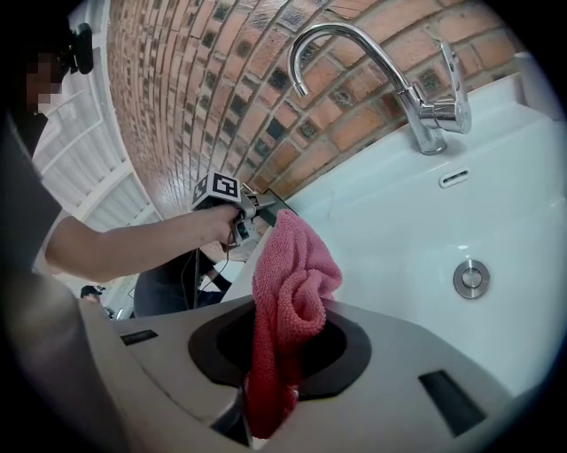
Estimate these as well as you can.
Estimate the camera's range to point (267, 279).
Answer:
8.8 cm
what is distance of point (333, 245) to the camera
Answer:
22.9 cm
What's the range from the camera to point (329, 181)?
Answer:
32.3 cm
